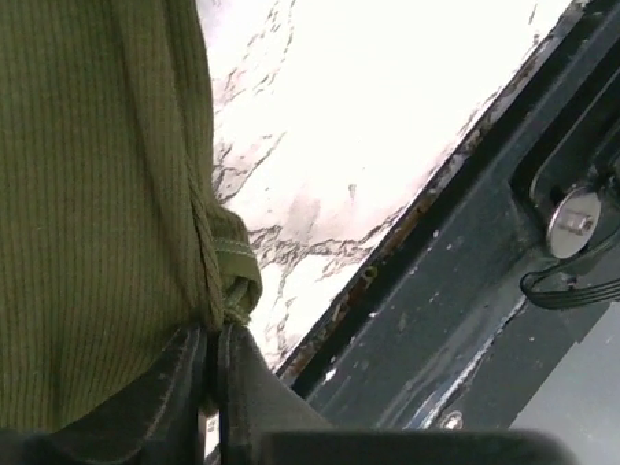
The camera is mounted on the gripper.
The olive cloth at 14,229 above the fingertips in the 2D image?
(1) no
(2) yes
(2) yes
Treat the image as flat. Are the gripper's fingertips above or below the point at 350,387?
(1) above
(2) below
(1) above
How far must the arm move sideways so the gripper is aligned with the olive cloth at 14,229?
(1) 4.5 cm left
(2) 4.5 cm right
(1) 4.5 cm left
